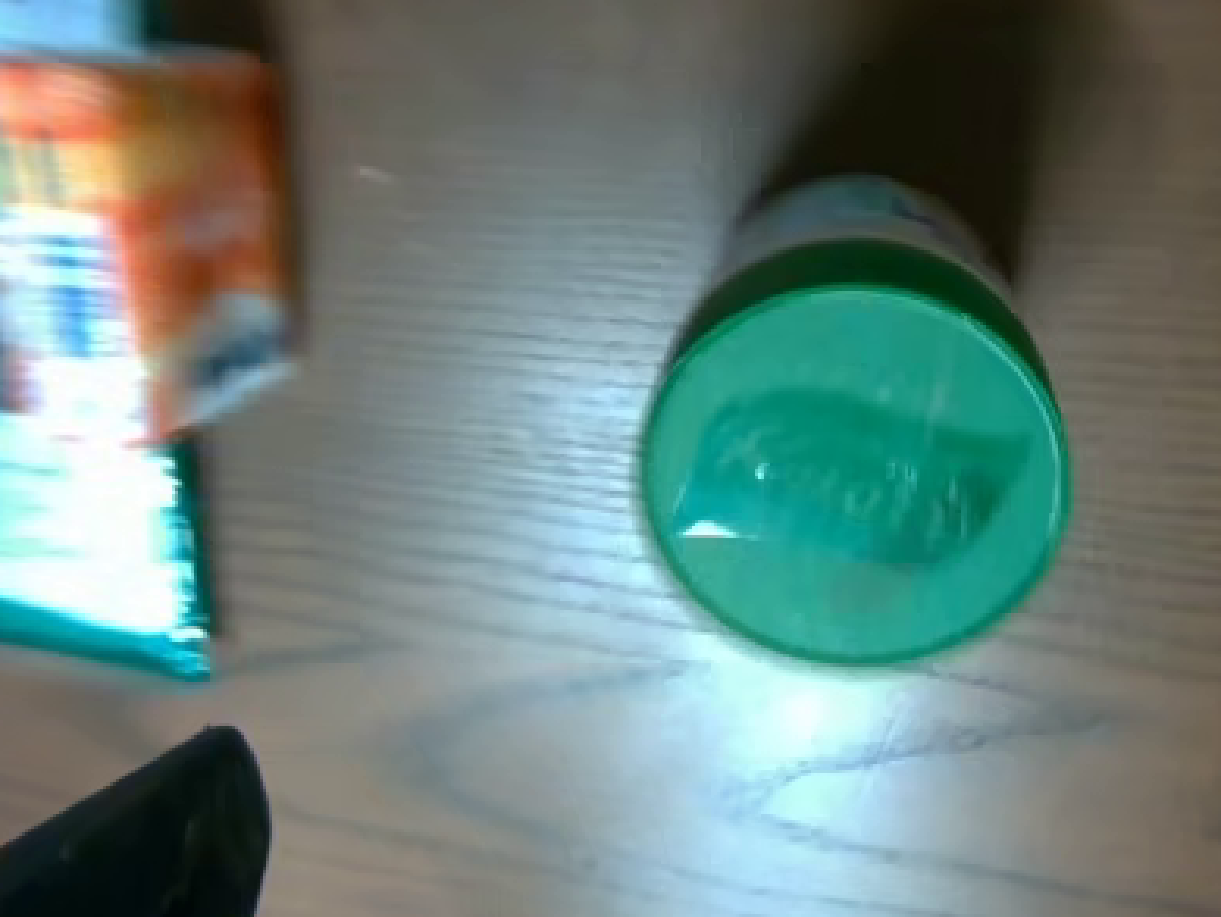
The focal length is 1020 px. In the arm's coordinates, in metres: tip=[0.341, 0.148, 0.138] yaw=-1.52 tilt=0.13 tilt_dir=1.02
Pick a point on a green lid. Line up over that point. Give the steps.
Green lid: pixel (856, 439)
Where the gripper would land: (796, 507)
Gap right in the picture ≈ 0.009 m
Gap up in the picture ≈ 0.011 m
Picture right, in the arm's axes = (cos(yaw), sin(yaw)) = (cos(-1.52), sin(-1.52)) = (0.051, -0.999)
Picture up, in the arm's axes = (-sin(yaw), cos(yaw)) = (0.999, 0.051)
Move = gap right × picture right + gap up × picture up = 0.009 × (0.051, -0.999) + 0.011 × (0.999, 0.051) = (0.011, -0.008) m
New position = tip + move = (0.341, 0.148) + (0.011, -0.008) = (0.352, 0.140) m
Distance to move = √(0.011² + (-0.008)²) = 0.014 m
Lined up before the move (within 0.02 m)? 0.014 < 0.02, so yes
